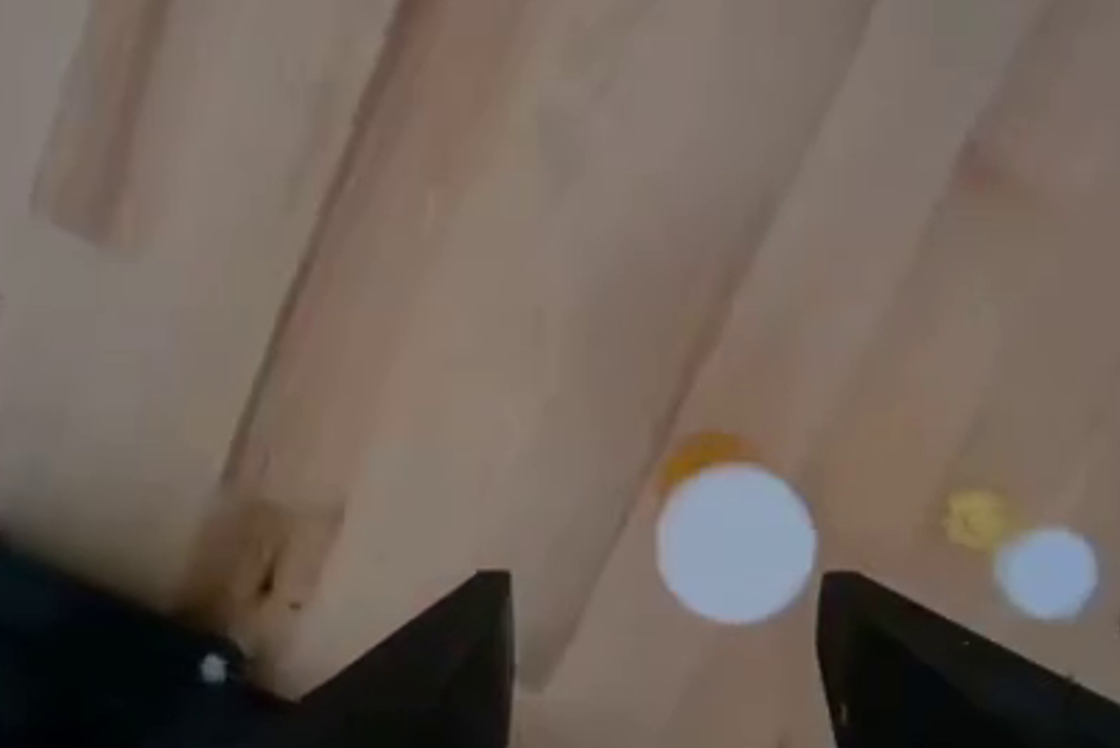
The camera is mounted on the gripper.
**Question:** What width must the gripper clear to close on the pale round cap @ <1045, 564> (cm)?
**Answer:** 2.9 centimeters

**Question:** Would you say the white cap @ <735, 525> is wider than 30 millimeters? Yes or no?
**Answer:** yes

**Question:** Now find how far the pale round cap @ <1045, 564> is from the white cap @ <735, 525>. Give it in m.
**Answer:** 0.090 meters

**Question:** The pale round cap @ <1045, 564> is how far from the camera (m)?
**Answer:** 0.256 meters

